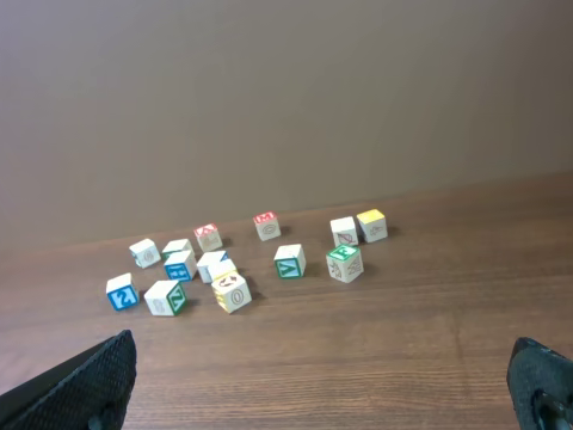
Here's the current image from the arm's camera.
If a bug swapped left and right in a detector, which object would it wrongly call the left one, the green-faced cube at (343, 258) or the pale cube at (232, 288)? The green-faced cube
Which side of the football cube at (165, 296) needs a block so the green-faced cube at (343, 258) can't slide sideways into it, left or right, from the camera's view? Right
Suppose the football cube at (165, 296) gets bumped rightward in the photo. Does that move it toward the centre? Yes
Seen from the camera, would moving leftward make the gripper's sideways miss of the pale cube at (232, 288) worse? No
